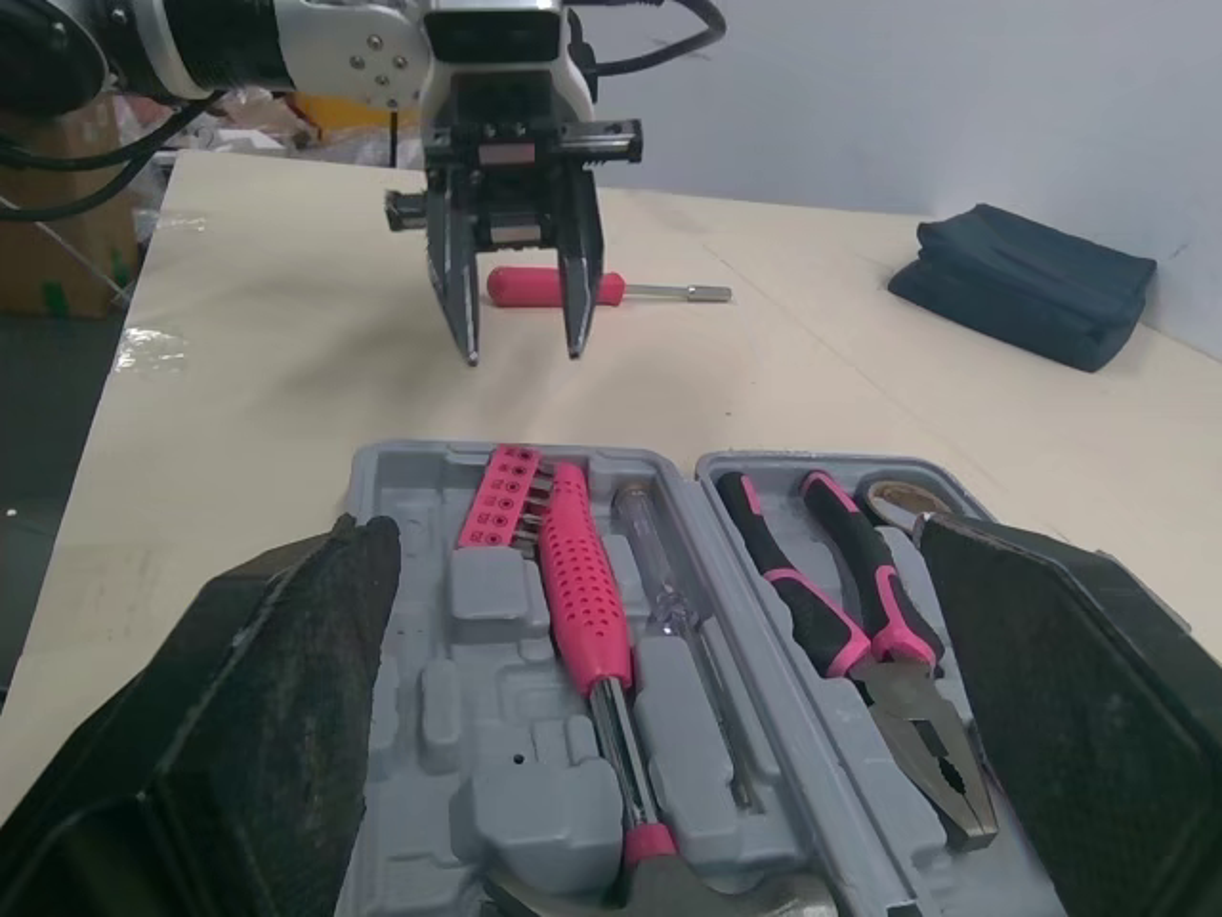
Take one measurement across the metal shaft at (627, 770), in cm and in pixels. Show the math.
Real size ≈ 3.9 cm
Endpoints: (600, 681), (643, 824)
Size in pixels = sqrt((643 - 600)^2 + (824 - 681)^2) = 149 px
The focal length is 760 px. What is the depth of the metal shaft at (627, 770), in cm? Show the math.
Depth = focal length * real size / size in pixels = 760 * 3.9 / 149 = 19.9 cm
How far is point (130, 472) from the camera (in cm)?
26.3
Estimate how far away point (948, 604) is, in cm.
9.3
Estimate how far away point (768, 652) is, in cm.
22.2
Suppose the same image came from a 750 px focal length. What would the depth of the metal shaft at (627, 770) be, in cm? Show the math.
Depth = focal length * real size / size in pixels = 750 * 3.9 / 149 = 19.6 cm
